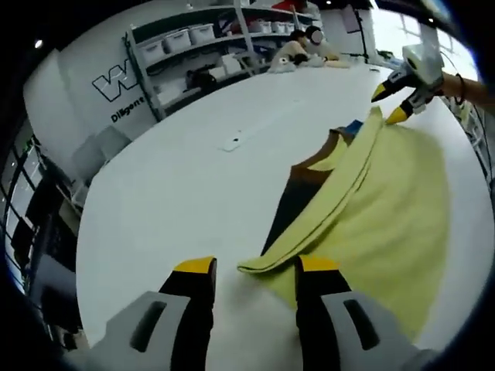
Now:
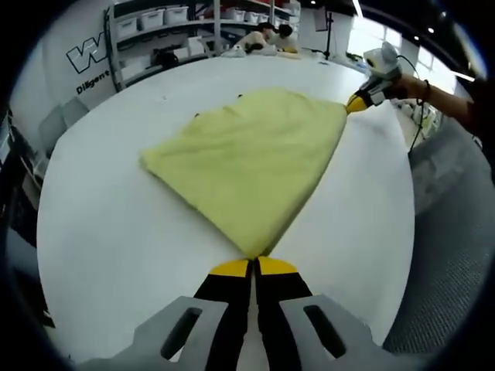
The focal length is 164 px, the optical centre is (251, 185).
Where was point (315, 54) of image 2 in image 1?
[357, 59]
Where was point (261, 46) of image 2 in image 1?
[305, 57]
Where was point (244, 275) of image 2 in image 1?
on the gripper
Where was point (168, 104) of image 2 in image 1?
[248, 155]
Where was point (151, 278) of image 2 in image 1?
out of view
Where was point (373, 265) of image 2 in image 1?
out of view
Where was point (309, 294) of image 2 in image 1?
on the gripper
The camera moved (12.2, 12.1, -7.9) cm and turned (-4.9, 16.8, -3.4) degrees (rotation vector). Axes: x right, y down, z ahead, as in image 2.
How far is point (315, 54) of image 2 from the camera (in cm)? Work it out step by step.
In image 1: (357, 59)
Lens distortion: too large to triangulate
Depth by eye ≈ 135.9 cm
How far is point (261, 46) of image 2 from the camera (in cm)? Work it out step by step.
In image 1: (305, 57)
Lens distortion: too large to triangulate
Depth by eye ≈ 103.3 cm
